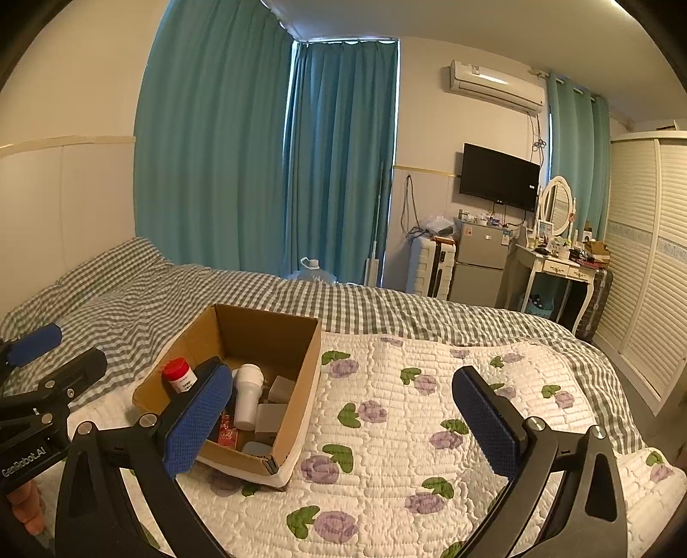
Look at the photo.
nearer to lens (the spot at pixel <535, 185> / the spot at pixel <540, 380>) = The spot at pixel <540, 380>.
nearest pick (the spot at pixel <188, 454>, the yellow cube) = Not in this picture.
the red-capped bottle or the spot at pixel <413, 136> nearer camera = The red-capped bottle.
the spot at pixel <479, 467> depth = 25.1 cm.
